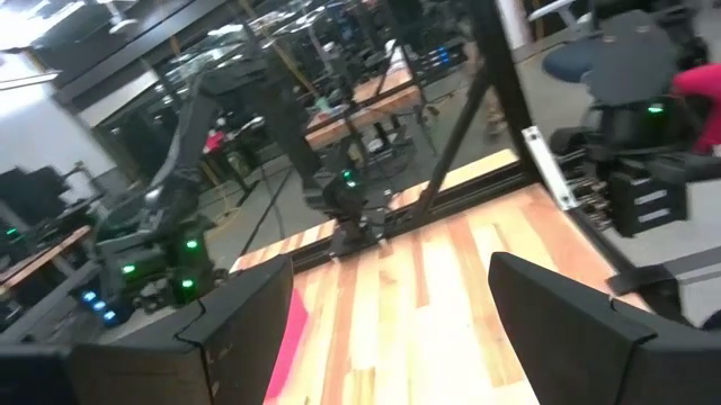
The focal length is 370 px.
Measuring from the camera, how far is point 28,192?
11.279 ft

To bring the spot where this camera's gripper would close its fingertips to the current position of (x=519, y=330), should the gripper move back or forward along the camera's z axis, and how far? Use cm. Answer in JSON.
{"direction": "back", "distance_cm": 1.9}

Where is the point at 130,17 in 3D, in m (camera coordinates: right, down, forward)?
(-2.697, -2.190, 4.180)

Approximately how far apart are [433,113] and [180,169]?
2.966 meters

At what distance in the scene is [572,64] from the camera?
1944mm

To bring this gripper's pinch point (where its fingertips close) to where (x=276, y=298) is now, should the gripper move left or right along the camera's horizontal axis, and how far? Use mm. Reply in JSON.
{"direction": "left", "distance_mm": 31}

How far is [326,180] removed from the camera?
685 millimetres

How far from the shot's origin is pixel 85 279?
329.1 centimetres

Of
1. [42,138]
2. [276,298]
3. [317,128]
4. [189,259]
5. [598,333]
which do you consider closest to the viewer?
[598,333]

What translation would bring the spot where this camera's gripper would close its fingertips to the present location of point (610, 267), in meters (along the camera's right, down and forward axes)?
(0.296, 0.057, 0.339)

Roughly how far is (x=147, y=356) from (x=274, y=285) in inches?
1.70

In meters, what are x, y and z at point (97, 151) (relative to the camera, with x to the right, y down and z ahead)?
(-3.390, -0.702, 4.612)

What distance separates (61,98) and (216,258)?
298.3cm

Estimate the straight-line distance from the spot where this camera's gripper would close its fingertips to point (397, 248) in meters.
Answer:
0.603

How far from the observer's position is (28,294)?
2.994m

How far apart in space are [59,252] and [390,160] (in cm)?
302.0

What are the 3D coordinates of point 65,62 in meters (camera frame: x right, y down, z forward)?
(-3.499, -1.696, 4.251)

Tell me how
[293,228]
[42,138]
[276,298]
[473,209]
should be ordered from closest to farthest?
[276,298]
[473,209]
[293,228]
[42,138]

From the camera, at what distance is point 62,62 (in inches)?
167.18

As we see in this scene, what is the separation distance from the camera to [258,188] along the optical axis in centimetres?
486.2

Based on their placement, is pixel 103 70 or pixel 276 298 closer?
pixel 276 298

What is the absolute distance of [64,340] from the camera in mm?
3192

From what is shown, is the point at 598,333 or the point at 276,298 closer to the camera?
the point at 598,333

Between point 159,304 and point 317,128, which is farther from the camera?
point 317,128

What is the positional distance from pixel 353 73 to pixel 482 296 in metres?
2.161

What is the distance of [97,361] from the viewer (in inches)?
1.46

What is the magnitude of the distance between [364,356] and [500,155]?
0.535 metres
